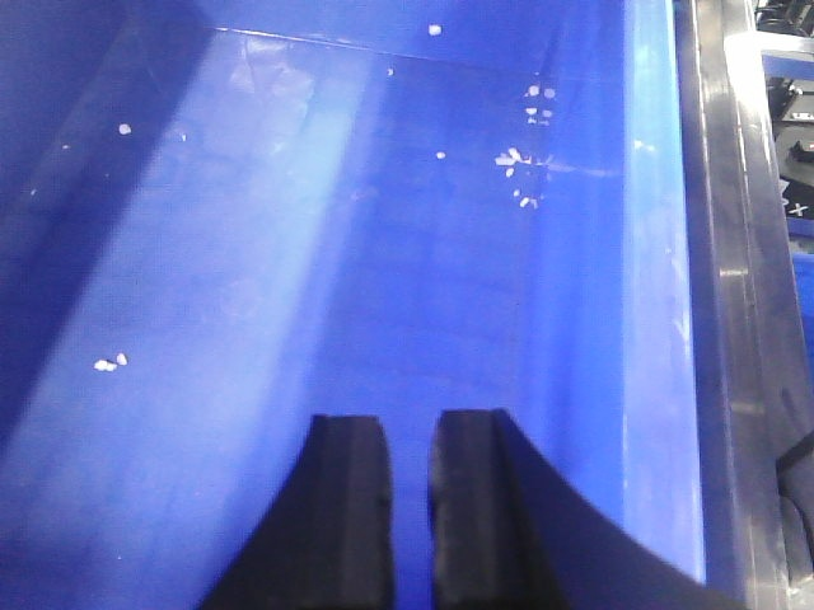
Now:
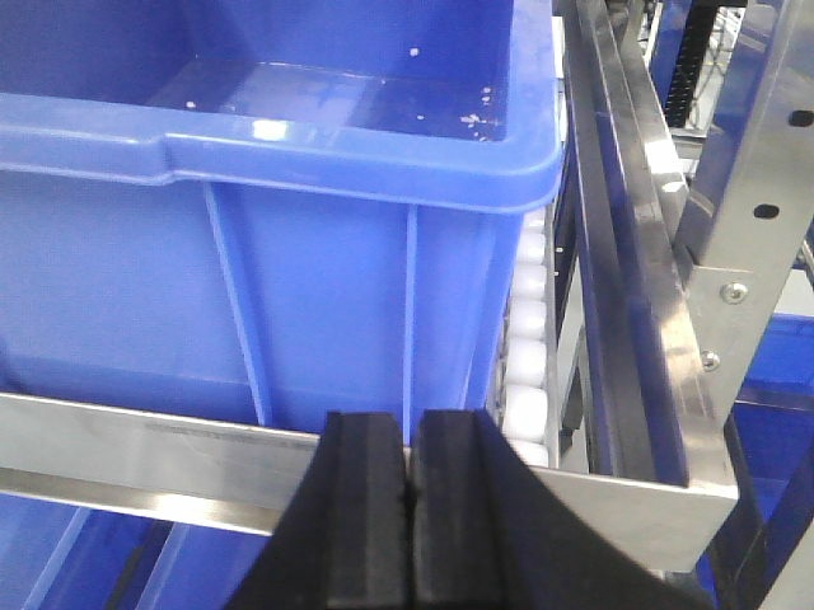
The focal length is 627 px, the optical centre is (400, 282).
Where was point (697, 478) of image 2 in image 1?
out of view
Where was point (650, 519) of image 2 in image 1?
out of view
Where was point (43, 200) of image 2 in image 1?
out of view
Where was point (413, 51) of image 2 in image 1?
[434, 29]
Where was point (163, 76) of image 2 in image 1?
[84, 73]
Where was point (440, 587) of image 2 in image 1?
on the gripper
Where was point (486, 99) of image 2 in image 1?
[532, 111]
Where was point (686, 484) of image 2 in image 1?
out of view
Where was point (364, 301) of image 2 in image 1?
out of view
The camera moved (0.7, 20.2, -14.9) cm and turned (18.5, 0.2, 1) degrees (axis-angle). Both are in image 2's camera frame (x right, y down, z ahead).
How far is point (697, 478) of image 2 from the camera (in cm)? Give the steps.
Match in image 1: out of view, so can't triangulate
Estimated depth ≈ 27.5 cm
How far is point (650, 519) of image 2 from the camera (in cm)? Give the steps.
Match in image 1: out of view, so can't triangulate
Estimated depth ≈ 27.8 cm
